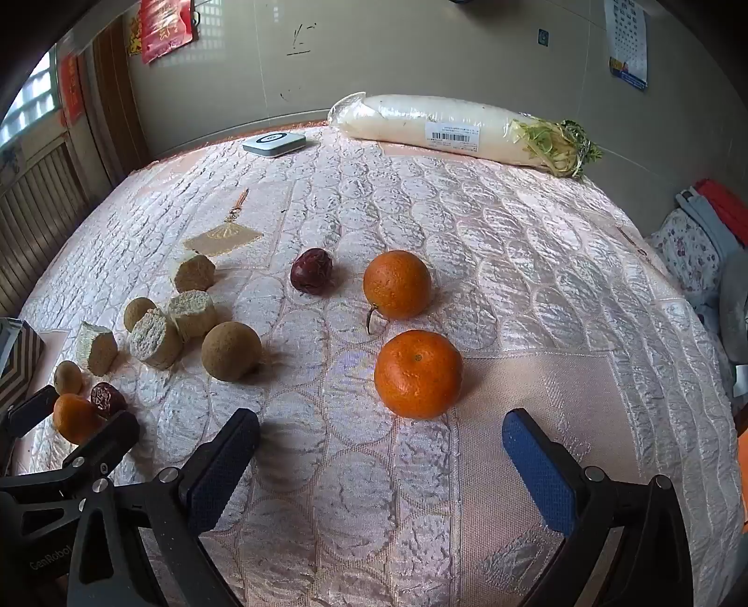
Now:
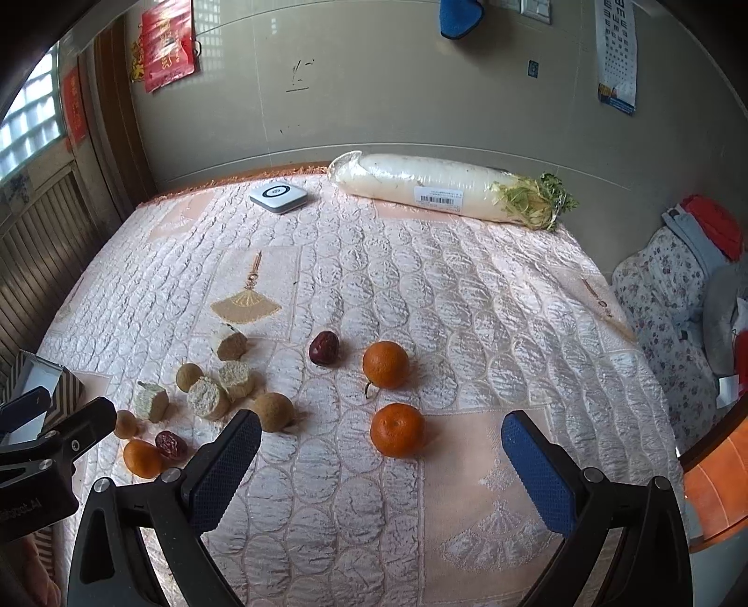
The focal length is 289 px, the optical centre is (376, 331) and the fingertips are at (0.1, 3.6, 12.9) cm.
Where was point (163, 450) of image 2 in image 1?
[96, 406]
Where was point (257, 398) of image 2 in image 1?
[211, 331]
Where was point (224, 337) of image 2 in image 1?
[184, 261]
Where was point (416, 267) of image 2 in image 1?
[431, 195]
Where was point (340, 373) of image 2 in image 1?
[332, 302]
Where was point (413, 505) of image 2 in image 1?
[443, 497]
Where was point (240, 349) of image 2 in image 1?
[205, 279]
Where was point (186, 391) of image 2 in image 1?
[131, 330]
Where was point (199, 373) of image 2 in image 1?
[149, 307]
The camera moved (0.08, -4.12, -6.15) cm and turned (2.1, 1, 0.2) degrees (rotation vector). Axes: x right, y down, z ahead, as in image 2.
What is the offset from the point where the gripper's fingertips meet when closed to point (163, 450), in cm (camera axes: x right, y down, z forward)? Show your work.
Same point in image 1: (96, 406)
Lens distortion: too large to triangulate
Estimated depth ≈ 15.3 cm
Right of the camera ≈ -15.4 cm
Down from the camera ≈ 8.6 cm
Offset = (right, down, depth) − fingertips = (-15.4, 8.6, 15.3) − (0.1, 3.6, 12.9) = (-15.5, 5.0, 2.4) cm
Between the fingers? no
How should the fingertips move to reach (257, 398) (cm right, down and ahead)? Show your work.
Same point in image 1: (211, 331)
Lens distortion: too large to triangulate
Estimated depth ≈ 17.9 cm
Right of the camera ≈ -8.0 cm
Down from the camera ≈ 4.5 cm
Offset = (right, down, depth) − fingertips = (-8.0, 4.5, 17.9) − (0.1, 3.6, 12.9) = (-8.1, 0.9, 5.0) cm
Between the fingers? no
